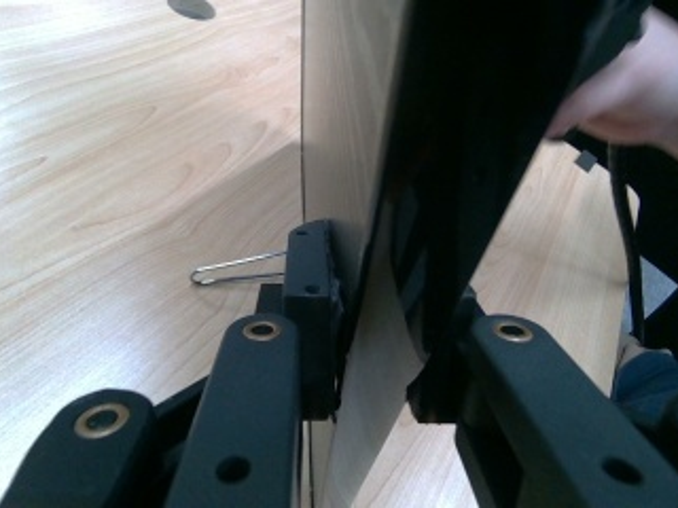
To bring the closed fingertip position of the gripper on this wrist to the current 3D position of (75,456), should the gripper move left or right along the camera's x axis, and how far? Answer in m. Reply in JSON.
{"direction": "left", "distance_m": 0.034}

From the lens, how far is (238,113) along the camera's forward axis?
1.283ft

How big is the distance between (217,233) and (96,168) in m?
0.093

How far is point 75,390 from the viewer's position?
21.8 cm

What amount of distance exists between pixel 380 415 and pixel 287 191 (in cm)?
28.4

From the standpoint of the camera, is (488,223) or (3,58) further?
(3,58)

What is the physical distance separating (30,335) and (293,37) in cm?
41.0

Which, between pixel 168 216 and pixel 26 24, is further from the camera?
pixel 26 24

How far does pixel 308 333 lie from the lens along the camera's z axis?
0.271 feet

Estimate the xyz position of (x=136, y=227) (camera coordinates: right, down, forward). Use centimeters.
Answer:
(-12.9, -1.7, 28.6)

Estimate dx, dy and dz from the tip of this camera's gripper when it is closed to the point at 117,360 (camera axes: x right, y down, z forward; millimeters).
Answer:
(-119, 54, 122)

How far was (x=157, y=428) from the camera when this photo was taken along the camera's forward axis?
62mm

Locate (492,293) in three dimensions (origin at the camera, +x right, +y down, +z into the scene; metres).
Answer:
(0.123, 0.032, 0.379)

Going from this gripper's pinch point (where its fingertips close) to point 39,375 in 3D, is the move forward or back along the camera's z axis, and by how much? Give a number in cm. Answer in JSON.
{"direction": "forward", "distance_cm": 10.3}

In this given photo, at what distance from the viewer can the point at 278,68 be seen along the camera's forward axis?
0.455 m

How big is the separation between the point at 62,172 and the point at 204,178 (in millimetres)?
93

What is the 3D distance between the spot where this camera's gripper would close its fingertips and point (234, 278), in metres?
0.193

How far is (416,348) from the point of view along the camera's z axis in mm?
72

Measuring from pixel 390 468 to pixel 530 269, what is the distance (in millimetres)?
236

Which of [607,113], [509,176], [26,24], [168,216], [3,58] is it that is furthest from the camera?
[26,24]

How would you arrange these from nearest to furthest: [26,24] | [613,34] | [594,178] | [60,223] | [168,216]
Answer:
[613,34] → [60,223] → [168,216] → [26,24] → [594,178]

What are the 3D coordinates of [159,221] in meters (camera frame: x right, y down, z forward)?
(-0.118, -0.022, 0.295)

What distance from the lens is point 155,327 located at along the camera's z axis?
25.3 centimetres

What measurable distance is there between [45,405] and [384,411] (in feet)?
0.645

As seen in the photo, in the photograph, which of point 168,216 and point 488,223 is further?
point 168,216

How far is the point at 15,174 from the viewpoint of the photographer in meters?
0.275

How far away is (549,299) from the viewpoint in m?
0.402
